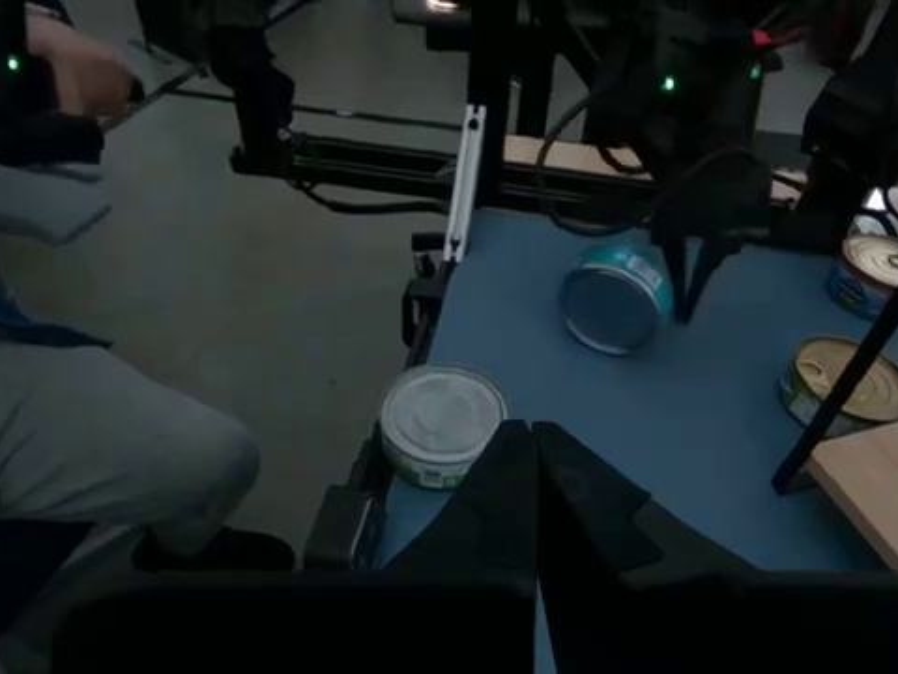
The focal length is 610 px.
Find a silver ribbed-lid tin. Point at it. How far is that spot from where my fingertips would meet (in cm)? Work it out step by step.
Where the fingertips would meet: pixel (535, 444), depth ~ 10.9 cm
Silver ribbed-lid tin: pixel (442, 422), depth ~ 38.9 cm
Forward = object depth - fingertip depth = 38.9 - 10.9 = 28.0 cm
Right of the fingertips ~ -3.2 cm
Down from the fingertips ~ 3.4 cm
Straight-line distance = sqrt(forward**2 + right**2 + down**2) = sqrt(28.0**2 + (-3.2)**2 + 3.4**2) = 28.4 cm
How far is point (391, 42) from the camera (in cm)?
348.2
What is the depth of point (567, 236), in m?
0.61
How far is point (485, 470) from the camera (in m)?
0.08
